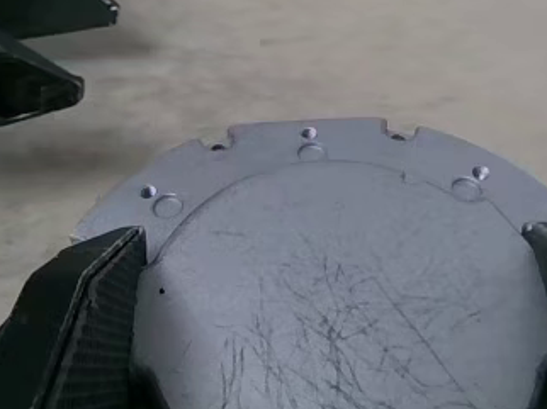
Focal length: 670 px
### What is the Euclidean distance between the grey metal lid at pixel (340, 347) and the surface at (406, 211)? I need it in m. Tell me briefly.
About 0.027 metres apart.

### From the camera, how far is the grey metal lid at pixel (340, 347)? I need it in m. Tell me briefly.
About 0.092 metres.

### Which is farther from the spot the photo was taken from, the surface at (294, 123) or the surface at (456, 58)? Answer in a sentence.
I think the surface at (456, 58).

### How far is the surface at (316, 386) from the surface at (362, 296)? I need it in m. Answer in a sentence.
I'd say 0.016 metres.

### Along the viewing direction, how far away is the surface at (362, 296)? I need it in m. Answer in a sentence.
Its depth is about 0.097 metres.

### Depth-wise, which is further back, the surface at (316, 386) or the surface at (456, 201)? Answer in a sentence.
My answer is the surface at (456, 201).

